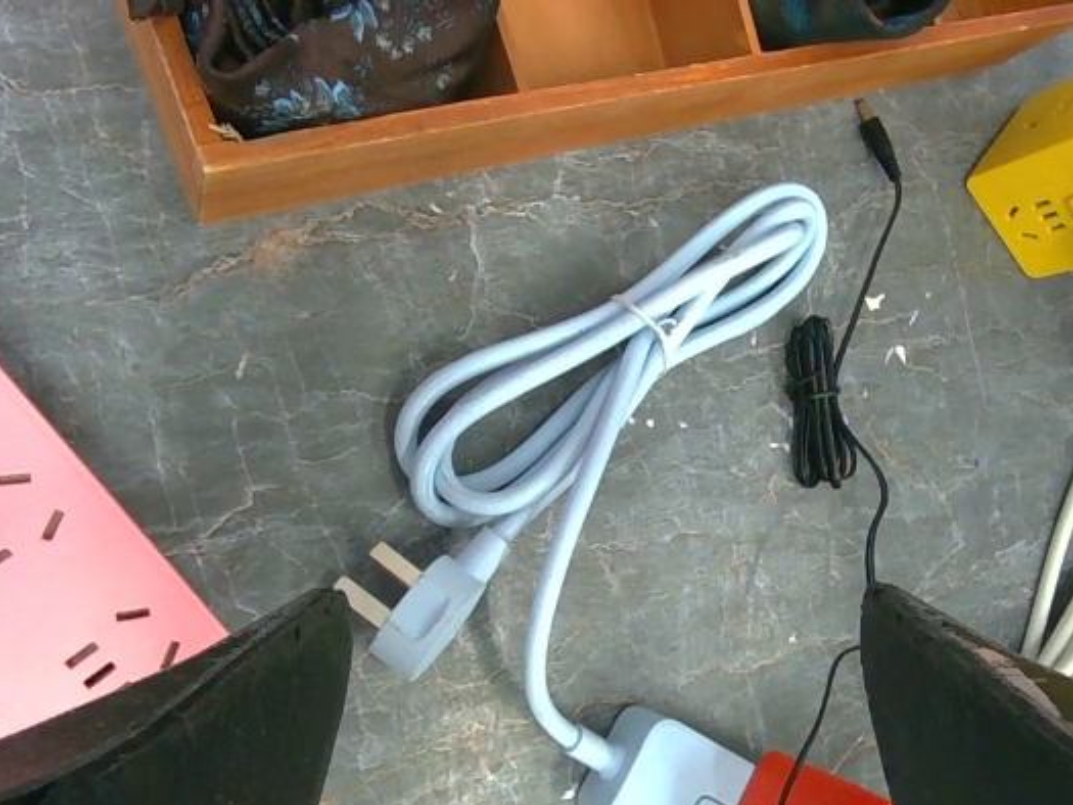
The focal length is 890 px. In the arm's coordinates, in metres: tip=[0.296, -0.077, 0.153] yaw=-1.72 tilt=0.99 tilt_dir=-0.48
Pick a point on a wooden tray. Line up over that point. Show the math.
Wooden tray: at (565, 92)
Where the gripper would land: (429, 572)
Gap right in the image ≈ 0.033 m
Gap up in the image ≈ 0.135 m
Image right, in the arm's axes = (cos(yaw), sin(yaw)) = (cos(-1.72), sin(-1.72)) = (-0.149, -0.989)
Image up, in the arm's axes = (-sin(yaw), cos(yaw)) = (0.989, -0.149)
Move = gap right × image right + gap up × image up = 0.033 × (-0.149, -0.989) + 0.135 × (0.989, -0.149) = (0.129, -0.053) m
New position = tip + move = (0.296, -0.077) + (0.129, -0.053) = (0.425, -0.130) m
Distance to move = √(0.129² + (-0.053)²) = 0.139 m
Lined up before moving (within 0.02 m)? 0.139 ≥ 0.02, so no
